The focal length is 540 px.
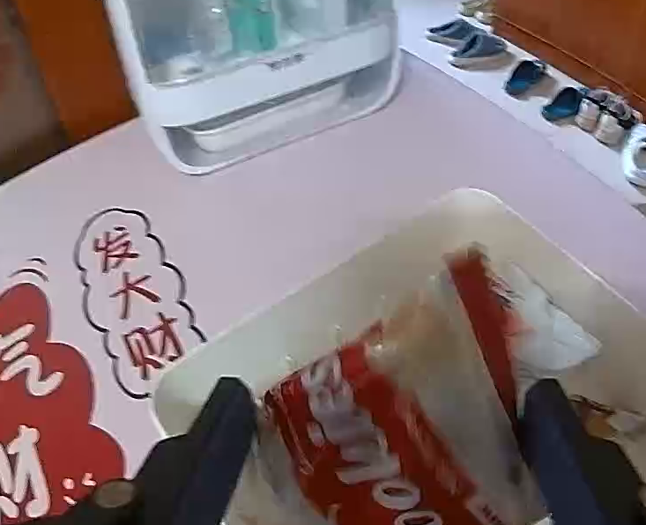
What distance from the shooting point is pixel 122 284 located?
0.437 meters

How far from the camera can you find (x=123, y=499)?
3.01 inches

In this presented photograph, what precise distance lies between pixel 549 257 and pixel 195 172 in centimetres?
33.2

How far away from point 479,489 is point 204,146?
0.440m

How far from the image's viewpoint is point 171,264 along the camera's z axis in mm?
445

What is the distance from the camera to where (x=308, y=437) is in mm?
114

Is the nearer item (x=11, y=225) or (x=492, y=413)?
(x=492, y=413)

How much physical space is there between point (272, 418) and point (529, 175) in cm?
42.3

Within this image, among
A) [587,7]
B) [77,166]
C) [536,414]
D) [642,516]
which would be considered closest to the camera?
[642,516]

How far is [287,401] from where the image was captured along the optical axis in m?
0.117

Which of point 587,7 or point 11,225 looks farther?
point 587,7

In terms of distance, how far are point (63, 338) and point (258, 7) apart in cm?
32.3

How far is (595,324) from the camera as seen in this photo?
0.302 m

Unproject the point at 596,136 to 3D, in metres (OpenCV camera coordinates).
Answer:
(0.908, -0.423, 1.616)

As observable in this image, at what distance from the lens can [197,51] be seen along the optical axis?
425 millimetres

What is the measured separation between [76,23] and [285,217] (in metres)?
0.326

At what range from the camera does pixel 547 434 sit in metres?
0.094

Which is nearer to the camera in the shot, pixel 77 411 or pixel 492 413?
pixel 492 413

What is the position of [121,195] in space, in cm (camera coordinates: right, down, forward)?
(-20.2, -6.6, 51.1)

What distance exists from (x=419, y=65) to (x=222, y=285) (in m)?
0.364

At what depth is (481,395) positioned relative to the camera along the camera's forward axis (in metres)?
0.109

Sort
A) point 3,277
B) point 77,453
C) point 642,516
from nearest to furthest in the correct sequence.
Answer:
1. point 642,516
2. point 77,453
3. point 3,277

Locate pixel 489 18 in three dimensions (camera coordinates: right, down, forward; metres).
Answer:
(0.716, -1.083, 2.138)
